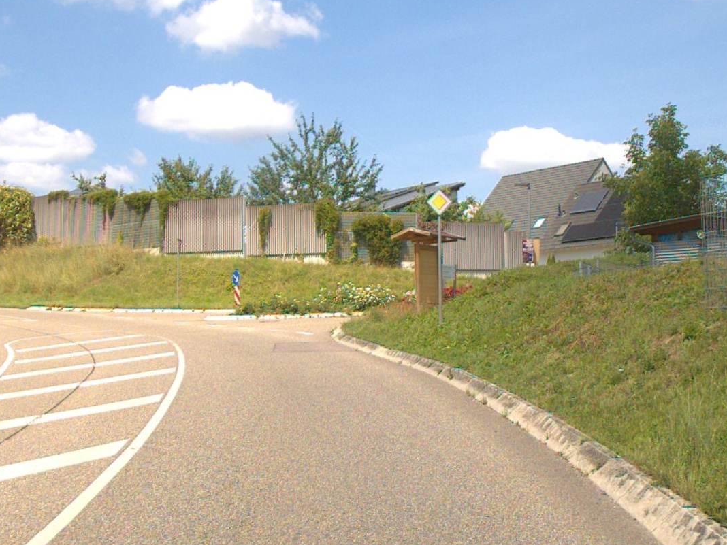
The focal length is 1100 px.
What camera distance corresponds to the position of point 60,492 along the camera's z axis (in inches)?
335

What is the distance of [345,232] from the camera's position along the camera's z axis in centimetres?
6116

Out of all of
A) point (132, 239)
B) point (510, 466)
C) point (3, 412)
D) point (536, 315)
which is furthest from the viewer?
point (132, 239)

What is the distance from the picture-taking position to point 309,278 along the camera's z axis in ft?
194

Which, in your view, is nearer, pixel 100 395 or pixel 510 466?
pixel 510 466

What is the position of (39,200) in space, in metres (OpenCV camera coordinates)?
(-21.15, -4.49, 71.92)

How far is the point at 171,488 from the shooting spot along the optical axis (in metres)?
8.77

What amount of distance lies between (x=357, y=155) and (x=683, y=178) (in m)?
27.5

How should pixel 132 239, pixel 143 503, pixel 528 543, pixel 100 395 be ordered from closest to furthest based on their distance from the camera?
pixel 528 543, pixel 143 503, pixel 100 395, pixel 132 239

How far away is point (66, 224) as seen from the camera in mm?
69935

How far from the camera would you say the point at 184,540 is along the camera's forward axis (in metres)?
6.98

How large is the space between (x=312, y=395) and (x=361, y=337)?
36.1 ft

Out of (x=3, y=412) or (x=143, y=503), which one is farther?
(x=3, y=412)

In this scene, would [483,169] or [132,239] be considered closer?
[483,169]

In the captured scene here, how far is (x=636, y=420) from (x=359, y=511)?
3.78m

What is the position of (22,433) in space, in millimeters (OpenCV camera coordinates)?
(-3793, 1702, 12183)

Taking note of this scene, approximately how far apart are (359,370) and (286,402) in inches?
213

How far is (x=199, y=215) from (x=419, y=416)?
50956 mm

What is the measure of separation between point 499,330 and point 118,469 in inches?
463

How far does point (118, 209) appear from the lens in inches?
2624

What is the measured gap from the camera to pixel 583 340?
602 inches

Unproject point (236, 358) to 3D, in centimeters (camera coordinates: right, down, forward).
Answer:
(-278, 179, 2409)

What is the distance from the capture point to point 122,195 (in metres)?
79.1
